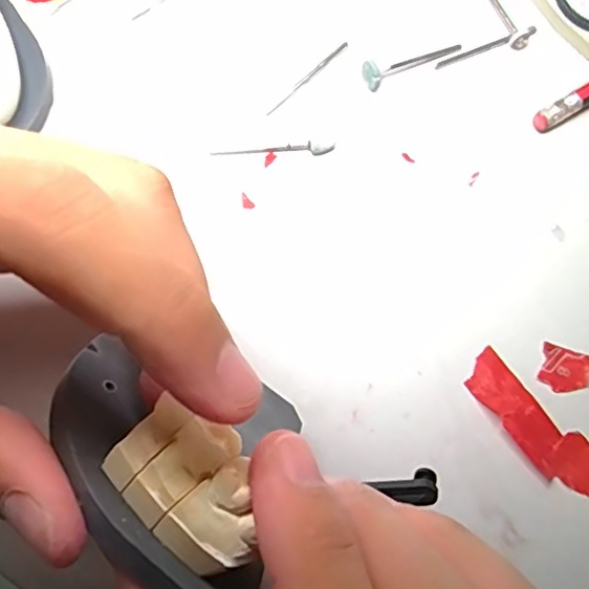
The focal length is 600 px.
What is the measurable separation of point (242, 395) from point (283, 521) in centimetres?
2.3

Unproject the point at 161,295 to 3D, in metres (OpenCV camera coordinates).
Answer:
(-0.021, 0.000, 0.095)

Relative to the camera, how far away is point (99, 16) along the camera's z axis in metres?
0.23

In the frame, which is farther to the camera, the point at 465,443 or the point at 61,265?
the point at 465,443

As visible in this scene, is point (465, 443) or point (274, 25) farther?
point (274, 25)

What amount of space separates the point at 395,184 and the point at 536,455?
10.4 centimetres

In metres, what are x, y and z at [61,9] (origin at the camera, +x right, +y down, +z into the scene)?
(-0.091, -0.111, 0.230)

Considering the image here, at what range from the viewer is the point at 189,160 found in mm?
217

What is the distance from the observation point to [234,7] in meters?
0.23

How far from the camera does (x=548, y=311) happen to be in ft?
0.68

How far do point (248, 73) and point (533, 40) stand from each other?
0.370ft

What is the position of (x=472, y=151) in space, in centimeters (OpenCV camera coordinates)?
(6.6, -5.4, 22.1)

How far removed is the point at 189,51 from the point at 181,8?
0.75 inches

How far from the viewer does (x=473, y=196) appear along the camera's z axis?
0.22m

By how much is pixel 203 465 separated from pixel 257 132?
0.14 metres

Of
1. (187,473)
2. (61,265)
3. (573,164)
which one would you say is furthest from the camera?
(573,164)

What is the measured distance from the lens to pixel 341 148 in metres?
0.22

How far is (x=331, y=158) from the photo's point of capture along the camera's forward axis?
0.727 ft

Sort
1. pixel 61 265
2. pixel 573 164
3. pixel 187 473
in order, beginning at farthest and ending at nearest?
pixel 573 164 → pixel 187 473 → pixel 61 265

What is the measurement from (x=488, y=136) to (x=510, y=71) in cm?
3.0

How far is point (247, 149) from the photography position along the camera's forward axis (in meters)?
0.22

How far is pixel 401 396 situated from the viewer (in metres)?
0.20

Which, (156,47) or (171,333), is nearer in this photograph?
(171,333)
